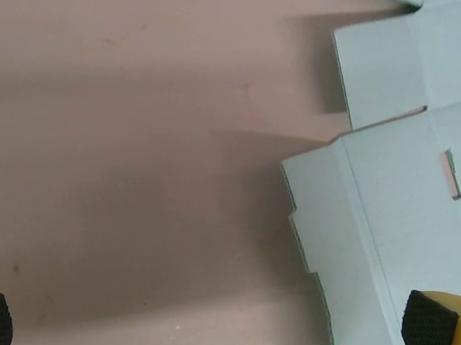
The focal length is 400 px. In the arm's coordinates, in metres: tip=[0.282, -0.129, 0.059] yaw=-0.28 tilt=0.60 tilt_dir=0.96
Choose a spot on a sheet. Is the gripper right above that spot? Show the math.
Sheet: at (413, 215)
Where the gripper would land: (178, 281)
Error right in the picture ≈ 0.093 m
Error up in the picture ≈ 0.020 m
Picture right, in the arm's axes = (cos(yaw), sin(yaw)) = (cos(-0.28), sin(-0.28)) = (0.961, -0.276)
Picture up, in the arm's axes = (-sin(yaw), cos(yaw)) = (0.276, 0.961)
Move = error right × picture right + error up × picture up = 0.093 × (0.961, -0.276) + 0.020 × (0.276, 0.961) = (0.095, -0.006) m
New position = tip + move = (0.282, -0.129) + (0.095, -0.006) = (0.377, -0.135) m
Length of the move = √(0.095² + (-0.006)²) = 0.095 m
Lined up (within 0.02 m)? 0.095 ≥ 0.02, so no
